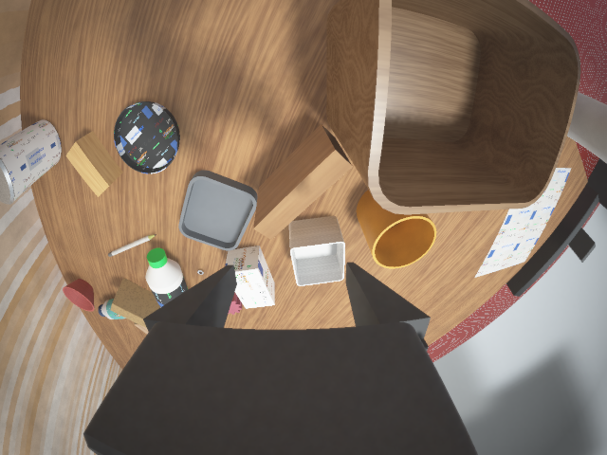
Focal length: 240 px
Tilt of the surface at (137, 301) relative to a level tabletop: 90°
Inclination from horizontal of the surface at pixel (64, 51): 0°
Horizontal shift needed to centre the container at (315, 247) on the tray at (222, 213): 0.144 m
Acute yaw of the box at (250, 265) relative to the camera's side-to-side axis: 81°
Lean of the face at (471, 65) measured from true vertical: 90°
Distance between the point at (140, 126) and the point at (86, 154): 0.078 m
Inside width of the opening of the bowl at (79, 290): 0.084 m
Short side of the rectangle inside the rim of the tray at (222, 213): 0.079 m
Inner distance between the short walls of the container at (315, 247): 0.073 m
